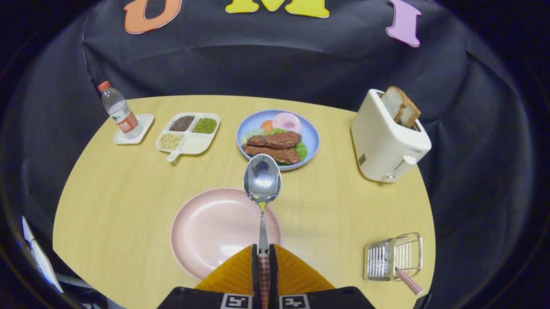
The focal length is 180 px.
Checking: how far is the metal spoon located at 262,180 from my camera right now in cm?
Answer: 16.4
In this picture, how far from the camera is the round wooden table located at 130,210 in cm?
Answer: 28.2
What depth does the camera see the pink plate located at 209,227 at in cm?
Answer: 28.9
Can you tell how far the white toaster located at 388,138 is from the camera in cm?
Answer: 30.6
Which is further off, the spot at 219,215 or the spot at 267,142?
Answer: spot at 267,142
How far does the spot at 189,123 lie from the point of view of this shot in cm?
Answer: 46.5
